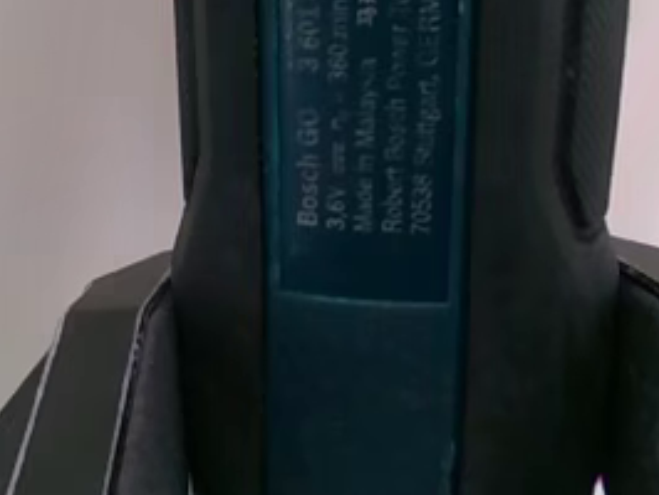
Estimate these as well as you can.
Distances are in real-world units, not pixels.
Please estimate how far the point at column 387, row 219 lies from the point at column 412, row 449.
1.8 centimeters
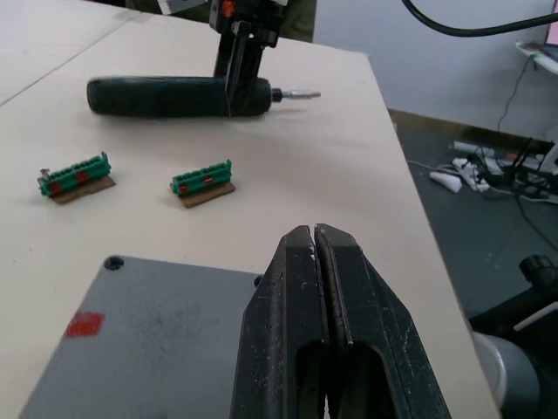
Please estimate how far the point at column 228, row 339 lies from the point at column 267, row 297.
5.4 centimeters
